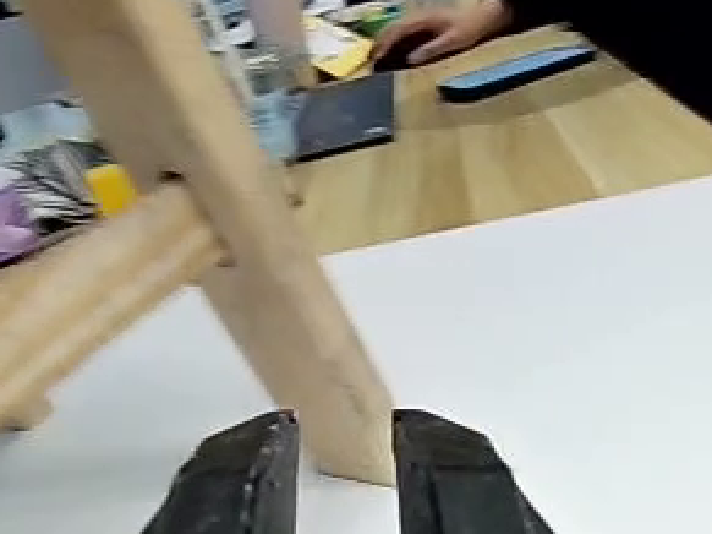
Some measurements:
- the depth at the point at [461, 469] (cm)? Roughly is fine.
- Roughly 7 cm.
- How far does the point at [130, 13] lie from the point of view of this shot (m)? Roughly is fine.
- Roughly 0.19 m.
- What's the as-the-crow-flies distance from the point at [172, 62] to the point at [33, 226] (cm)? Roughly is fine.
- Roughly 54 cm.
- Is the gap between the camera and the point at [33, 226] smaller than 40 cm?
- No.
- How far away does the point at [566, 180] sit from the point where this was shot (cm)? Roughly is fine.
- Roughly 54 cm.
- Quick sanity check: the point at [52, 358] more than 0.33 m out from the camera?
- No.
